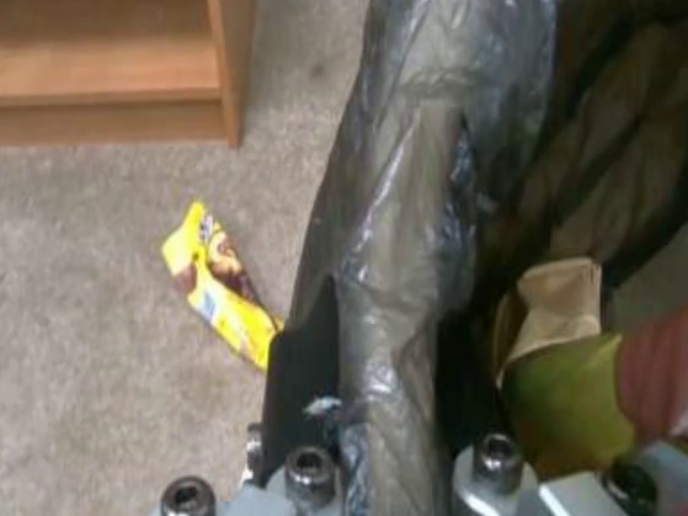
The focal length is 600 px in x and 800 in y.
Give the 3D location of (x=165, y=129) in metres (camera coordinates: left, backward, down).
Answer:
(0.224, -0.749, -0.120)

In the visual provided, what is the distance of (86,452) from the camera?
53.8cm

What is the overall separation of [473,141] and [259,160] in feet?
2.10

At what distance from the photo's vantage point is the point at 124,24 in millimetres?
770

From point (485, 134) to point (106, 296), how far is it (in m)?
0.59

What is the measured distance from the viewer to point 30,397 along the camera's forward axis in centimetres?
56.6

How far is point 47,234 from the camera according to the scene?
2.215 ft

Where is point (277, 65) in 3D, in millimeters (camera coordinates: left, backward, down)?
(93, -838, -195)

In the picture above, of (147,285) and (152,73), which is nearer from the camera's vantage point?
(147,285)

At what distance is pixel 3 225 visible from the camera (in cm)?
68.0

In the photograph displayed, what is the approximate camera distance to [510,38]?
0.408ft

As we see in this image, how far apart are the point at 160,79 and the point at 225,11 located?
0.10 m

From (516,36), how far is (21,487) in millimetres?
547

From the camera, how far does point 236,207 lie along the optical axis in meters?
0.70

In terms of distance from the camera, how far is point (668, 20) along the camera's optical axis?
18.5cm

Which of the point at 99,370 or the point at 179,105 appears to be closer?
the point at 99,370

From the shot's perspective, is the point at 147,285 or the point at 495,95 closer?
the point at 495,95
